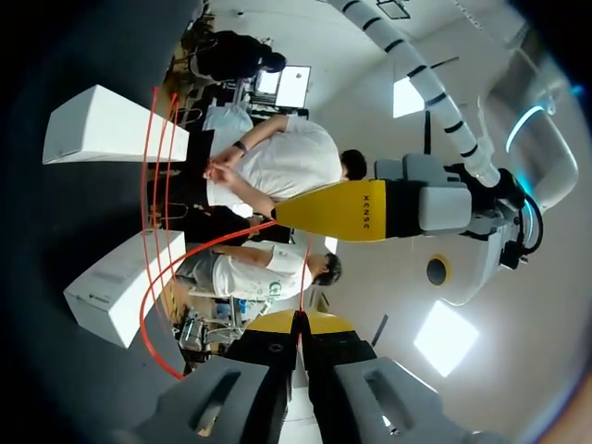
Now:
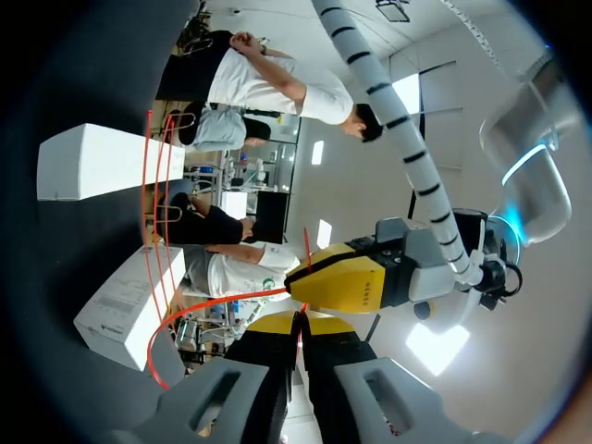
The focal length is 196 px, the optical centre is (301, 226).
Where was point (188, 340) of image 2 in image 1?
[193, 340]
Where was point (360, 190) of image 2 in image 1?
hidden
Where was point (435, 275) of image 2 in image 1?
[446, 196]
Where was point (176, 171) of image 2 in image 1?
[179, 152]
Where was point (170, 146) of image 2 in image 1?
[174, 125]
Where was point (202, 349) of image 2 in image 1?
[207, 349]
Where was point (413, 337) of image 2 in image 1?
[422, 337]
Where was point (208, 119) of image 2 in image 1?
[214, 115]
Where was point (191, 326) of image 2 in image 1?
[197, 326]
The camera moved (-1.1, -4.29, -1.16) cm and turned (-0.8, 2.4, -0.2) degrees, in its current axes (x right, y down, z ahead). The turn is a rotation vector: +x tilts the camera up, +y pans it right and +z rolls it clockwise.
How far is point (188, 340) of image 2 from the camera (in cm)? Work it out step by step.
Match in image 1: (193, 340)
Lens distortion: too large to triangulate
Depth by eye ≈ 183.8 cm
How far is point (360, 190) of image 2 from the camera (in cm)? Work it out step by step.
Match in image 1: hidden, so can't triangulate
Depth by eye ≈ 282.2 cm
